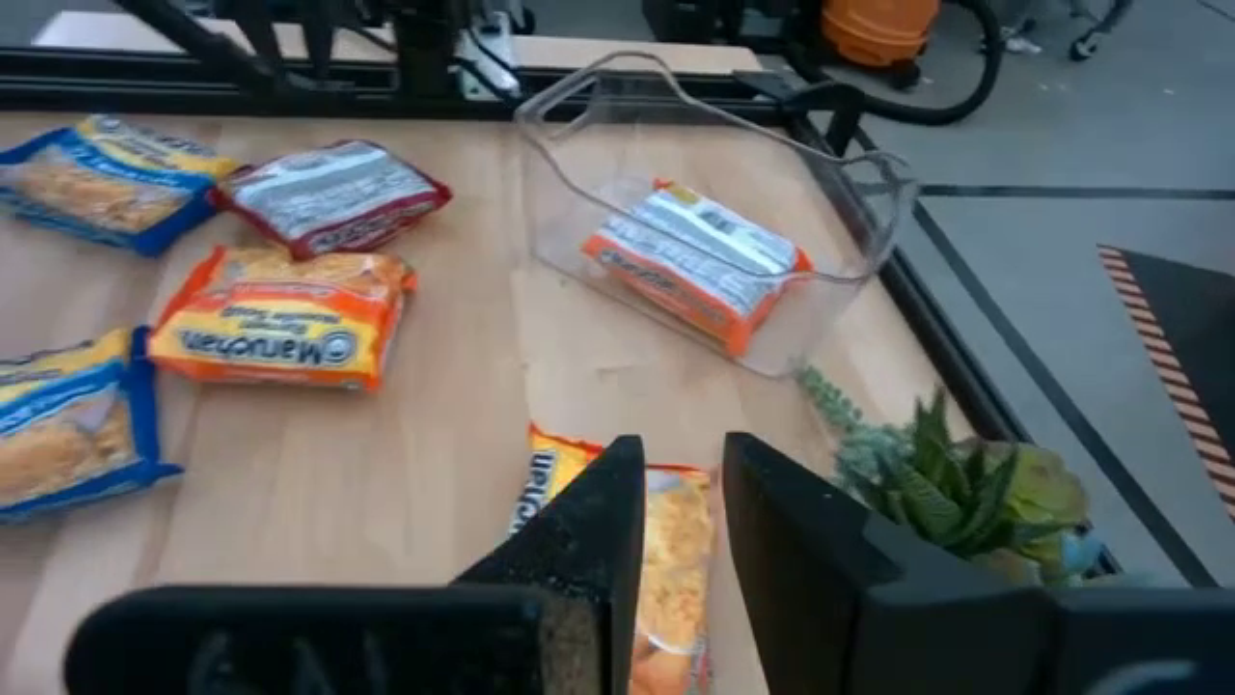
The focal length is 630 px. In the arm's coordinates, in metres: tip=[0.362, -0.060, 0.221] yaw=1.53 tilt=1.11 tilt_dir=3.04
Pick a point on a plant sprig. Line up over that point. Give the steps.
Plant sprig: at (965, 481)
Spot straight below the gripper: below the picture
Offset right in the picture ≈ 0.157 m
Offset up in the picture ≈ 0.081 m
Picture right, in the arm's axes = (cos(yaw), sin(yaw)) = (cos(1.53), sin(1.53)) = (0.041, 0.999)
Picture up, in the arm's axes = (-sin(yaw), cos(yaw)) = (-0.999, 0.041)
Move = offset right * picture right + offset up * picture up = 0.157 * (0.041, 0.999) + 0.081 * (-0.999, 0.041) = (-0.074, 0.160) m
Goal = tip + move = (0.362, -0.060) + (-0.074, 0.160) = (0.288, 0.100) m
Distance to move = sqrt((-0.074)^2 + 0.160^2) = 0.176 m
Lined up already (within 0.02 m)? 0.176 >= 0.02, so no
